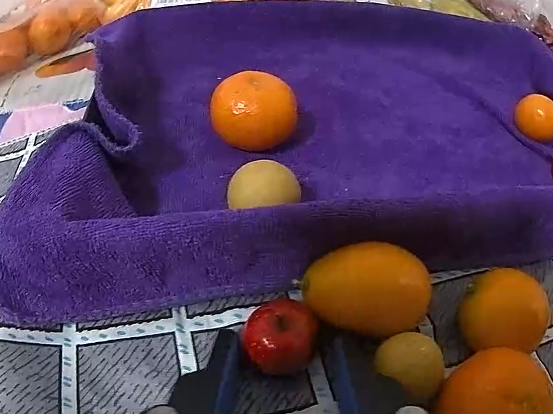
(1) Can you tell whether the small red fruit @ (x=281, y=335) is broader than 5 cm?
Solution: nope
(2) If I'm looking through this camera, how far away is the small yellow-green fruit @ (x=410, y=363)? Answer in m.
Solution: 0.104 m
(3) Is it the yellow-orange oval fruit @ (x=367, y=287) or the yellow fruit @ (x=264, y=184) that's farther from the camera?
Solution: the yellow fruit
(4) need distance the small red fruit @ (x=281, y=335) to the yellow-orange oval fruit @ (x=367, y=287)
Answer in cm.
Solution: 2.9 cm
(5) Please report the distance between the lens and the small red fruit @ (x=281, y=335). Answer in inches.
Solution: 4.4 in
